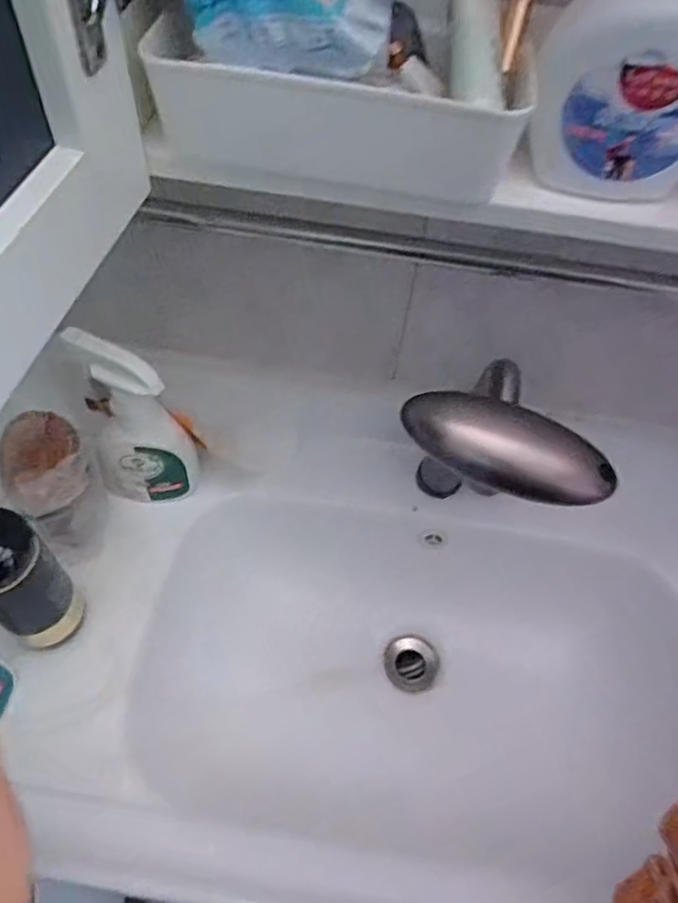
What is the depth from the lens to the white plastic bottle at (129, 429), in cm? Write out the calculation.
Edges: (89, 333), (141, 502)
Real size parallel to the image plane ≈ 16.5 cm
Apparent size = √((141 - 89)² + (502 - 333)²) = 177 px
Focal length ≈ 640 px
Distance from the camera = focal length × real size / apparent size = 640 × 16.5 / 177 = 59.7 cm
